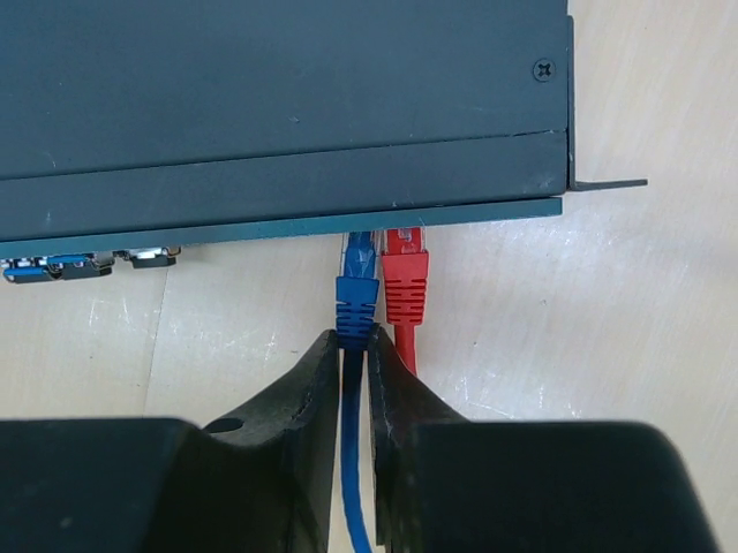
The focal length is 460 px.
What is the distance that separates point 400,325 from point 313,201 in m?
0.050

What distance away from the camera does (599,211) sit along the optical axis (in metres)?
0.168

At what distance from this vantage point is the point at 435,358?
17.7 centimetres

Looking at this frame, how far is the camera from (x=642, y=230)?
16.9 cm

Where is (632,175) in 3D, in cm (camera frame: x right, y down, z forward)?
(9.6, -3.8, 16.5)

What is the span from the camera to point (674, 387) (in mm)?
179

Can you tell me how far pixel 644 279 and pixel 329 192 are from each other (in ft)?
0.415

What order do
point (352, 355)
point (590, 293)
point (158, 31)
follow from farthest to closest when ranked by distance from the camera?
point (590, 293)
point (352, 355)
point (158, 31)

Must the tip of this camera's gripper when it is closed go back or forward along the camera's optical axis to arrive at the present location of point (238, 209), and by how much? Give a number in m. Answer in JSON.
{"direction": "back", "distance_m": 0.023}

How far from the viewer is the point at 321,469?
0.299 feet

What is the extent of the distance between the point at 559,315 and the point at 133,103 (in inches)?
6.23

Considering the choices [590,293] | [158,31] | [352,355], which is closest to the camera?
[158,31]

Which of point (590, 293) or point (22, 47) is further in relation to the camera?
point (590, 293)

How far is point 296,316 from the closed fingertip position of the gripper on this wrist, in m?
0.035

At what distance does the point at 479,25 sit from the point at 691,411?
168 millimetres

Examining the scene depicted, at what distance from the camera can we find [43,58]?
117 mm

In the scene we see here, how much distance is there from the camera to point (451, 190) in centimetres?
12.4

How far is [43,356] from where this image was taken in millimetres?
176

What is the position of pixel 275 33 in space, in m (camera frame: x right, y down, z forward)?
(-0.025, -0.063, 0.116)

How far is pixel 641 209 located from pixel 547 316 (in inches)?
2.06

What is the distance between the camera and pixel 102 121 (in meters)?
0.121

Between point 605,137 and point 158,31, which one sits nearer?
point 158,31

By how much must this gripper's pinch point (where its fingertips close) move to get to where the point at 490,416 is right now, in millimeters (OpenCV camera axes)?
(53, 35, 32)

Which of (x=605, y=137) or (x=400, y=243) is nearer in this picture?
(x=400, y=243)

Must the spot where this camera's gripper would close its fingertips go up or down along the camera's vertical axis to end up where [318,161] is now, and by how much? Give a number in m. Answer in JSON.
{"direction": "up", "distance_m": 0.051}

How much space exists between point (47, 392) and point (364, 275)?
0.140 m

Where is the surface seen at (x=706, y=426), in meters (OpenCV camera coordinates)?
(0.135, 0.059, 0.182)
